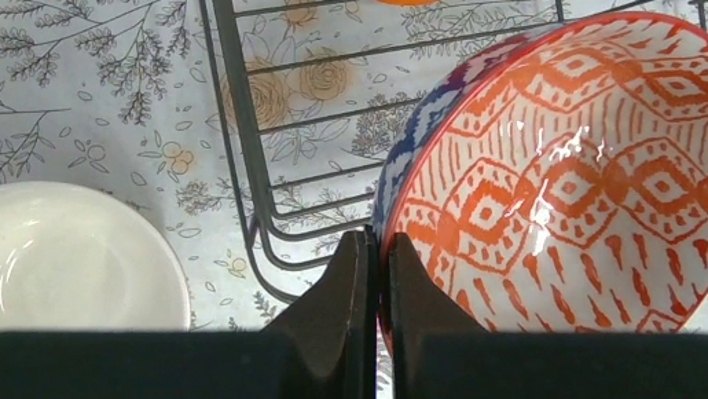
Prompt: From the pink patterned bowl at (564, 191), is the gripper toward the right or left edge of the image?
A) right B) left
Response: B

Prompt: Which side of the pink patterned bowl at (564, 191) is the white bowl at (37, 256) on in the image, left or right?
A) right B) left
Response: B

Prompt: The pink patterned bowl at (564, 191) is staying where it is; to get the white bowl at (37, 256) there, must it go farther from the camera or closer to it?
A) farther B) closer
Response: B

Prompt: If the robot picked up the white bowl at (37, 256) and carried it over to the pink patterned bowl at (564, 191), would it move up or down in the image?
A) down B) up
Response: B

